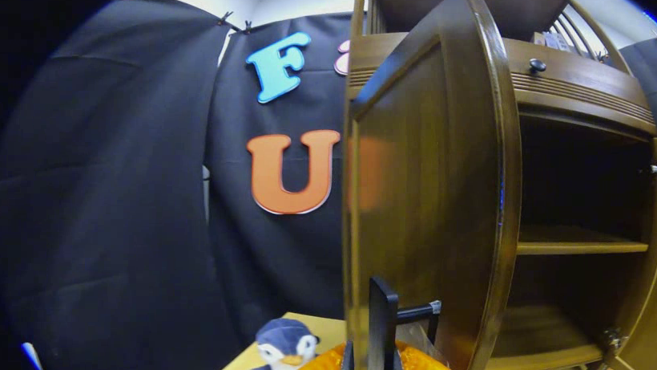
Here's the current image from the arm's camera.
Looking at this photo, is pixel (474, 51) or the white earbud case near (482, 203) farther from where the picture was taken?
can't see any white earbud case
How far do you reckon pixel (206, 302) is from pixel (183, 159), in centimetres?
~50.0 centimeters
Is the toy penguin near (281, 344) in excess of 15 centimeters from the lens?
yes
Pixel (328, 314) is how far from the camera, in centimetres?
~78.6 centimeters
